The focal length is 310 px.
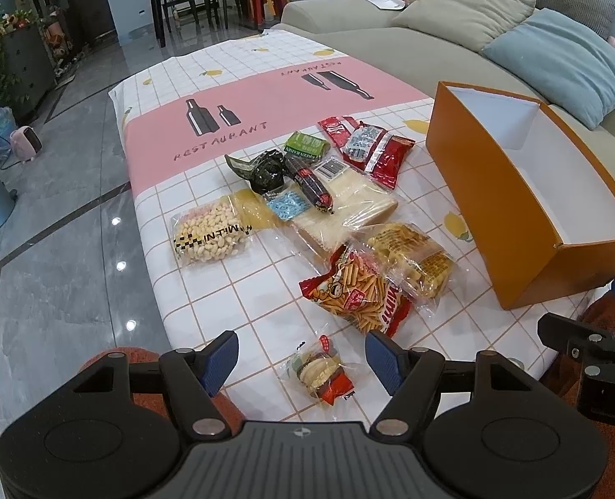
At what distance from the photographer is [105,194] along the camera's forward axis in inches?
40.57

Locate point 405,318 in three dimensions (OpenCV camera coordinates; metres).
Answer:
(0.094, 0.066, 0.284)

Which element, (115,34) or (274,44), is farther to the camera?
(115,34)

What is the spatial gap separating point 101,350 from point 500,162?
91.8 centimetres

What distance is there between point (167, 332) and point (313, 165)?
0.854 ft

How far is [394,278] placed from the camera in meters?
0.248

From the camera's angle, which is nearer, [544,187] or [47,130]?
[544,187]

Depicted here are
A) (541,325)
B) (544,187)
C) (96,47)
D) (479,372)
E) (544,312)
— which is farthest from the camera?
(96,47)

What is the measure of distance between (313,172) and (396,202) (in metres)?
0.106

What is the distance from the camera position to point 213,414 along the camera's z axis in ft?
0.207

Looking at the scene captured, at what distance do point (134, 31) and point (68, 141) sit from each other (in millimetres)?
3183

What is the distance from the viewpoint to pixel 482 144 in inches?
11.43

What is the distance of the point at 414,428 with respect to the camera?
0.058 metres

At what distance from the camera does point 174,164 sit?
1.443 ft

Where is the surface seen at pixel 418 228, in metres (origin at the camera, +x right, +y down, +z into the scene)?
(0.119, -0.023, 0.320)

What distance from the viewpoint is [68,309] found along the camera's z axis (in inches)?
29.06

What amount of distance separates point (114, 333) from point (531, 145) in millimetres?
1032

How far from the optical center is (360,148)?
0.395 m

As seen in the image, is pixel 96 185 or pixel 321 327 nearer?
pixel 321 327

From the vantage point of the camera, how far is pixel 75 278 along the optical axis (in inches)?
31.67

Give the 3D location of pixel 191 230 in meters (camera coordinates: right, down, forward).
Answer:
(-0.129, -0.022, 0.332)

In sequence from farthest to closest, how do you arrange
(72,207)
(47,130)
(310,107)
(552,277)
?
(47,130), (72,207), (310,107), (552,277)

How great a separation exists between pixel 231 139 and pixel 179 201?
0.481ft
